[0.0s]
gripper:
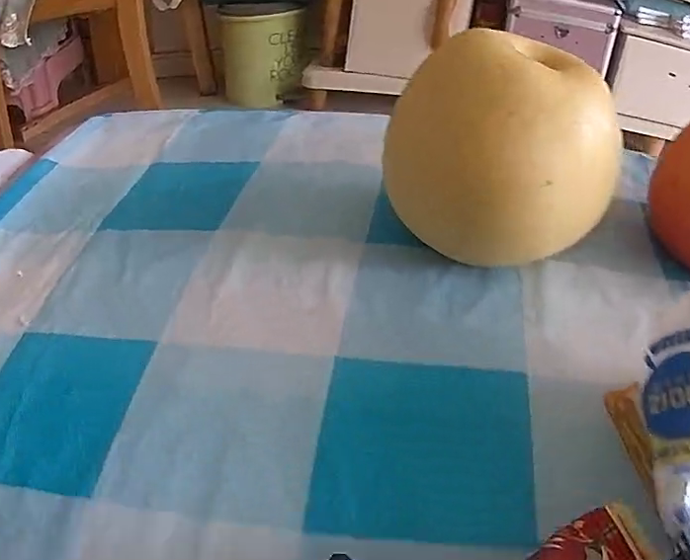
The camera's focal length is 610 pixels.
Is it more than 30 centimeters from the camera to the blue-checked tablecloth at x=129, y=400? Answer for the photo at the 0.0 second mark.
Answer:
No
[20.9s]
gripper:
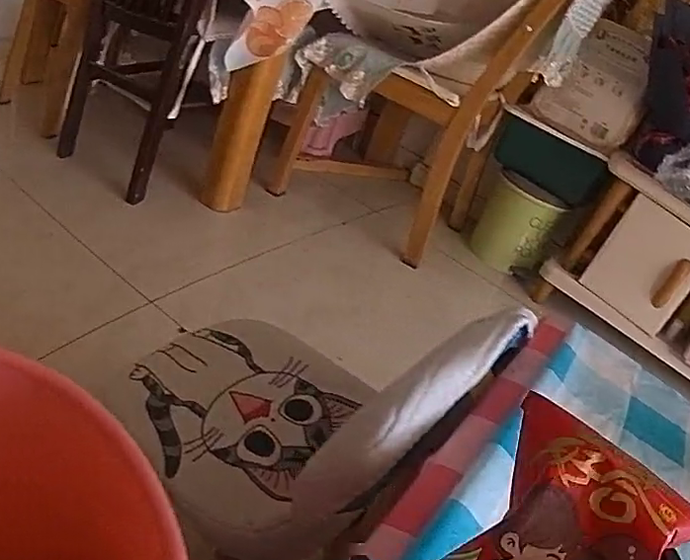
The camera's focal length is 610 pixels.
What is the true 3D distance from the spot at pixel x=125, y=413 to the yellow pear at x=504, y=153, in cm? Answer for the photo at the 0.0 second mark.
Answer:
About 12.8 centimeters, straight-line.
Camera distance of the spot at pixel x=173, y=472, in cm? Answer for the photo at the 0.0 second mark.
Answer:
Approximately 14.5 centimeters.
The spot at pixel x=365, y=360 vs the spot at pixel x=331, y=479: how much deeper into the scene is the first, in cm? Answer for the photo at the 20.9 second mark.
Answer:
The spot at pixel x=365, y=360 is 80.0 centimeters farther back.
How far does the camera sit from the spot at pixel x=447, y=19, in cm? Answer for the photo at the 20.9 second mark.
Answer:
About 129.9 centimeters from the camera.
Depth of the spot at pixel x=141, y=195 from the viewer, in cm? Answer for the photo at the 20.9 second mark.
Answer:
That's 135.9 centimeters.
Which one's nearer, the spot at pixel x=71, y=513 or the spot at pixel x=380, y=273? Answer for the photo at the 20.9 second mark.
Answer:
It's the spot at pixel x=71, y=513.
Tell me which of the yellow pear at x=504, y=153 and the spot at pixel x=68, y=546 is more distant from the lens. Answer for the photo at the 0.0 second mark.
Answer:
The yellow pear at x=504, y=153 is further away.
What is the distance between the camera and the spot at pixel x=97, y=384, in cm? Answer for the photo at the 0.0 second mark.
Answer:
I'd say 17.0 centimeters.
